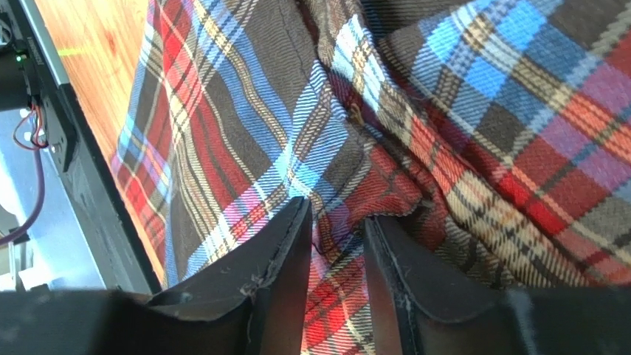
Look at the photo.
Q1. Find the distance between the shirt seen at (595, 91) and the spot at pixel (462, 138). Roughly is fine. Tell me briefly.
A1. Best guess: 0.03 m.

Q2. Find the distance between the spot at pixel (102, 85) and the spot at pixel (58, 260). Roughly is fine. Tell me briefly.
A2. Best guess: 0.41 m.

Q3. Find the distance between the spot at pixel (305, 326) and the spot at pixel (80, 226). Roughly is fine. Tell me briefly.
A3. Best guess: 0.42 m.

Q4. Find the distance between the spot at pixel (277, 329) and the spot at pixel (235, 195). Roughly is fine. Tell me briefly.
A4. Best guess: 0.10 m.

